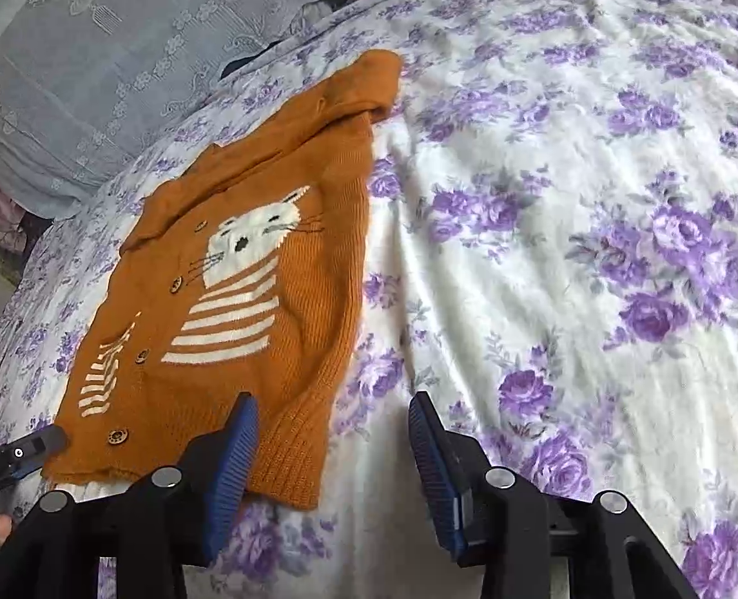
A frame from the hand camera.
Estimate the real-world distance between pixel 209,136 and the orange cardigan located at 254,302. Answer in centimetres.
49.1
what is distance of the orange cardigan located at 254,302 to the camera
Answer in centimetres.
19.0
Compare the depth of pixel 430,324 and pixel 456,145; which is closer to the camera?
pixel 430,324
Can you measure pixel 485,178 to pixel 456,145, in centimetres?
3.9
How far is pixel 481,158 from me, looking through this camera, in centimetres?
18.2
What's the distance from my viewpoint to pixel 485,178, in centimetres?
17.2
Quick one: depth of pixel 260,484, in centimetres?
11.9
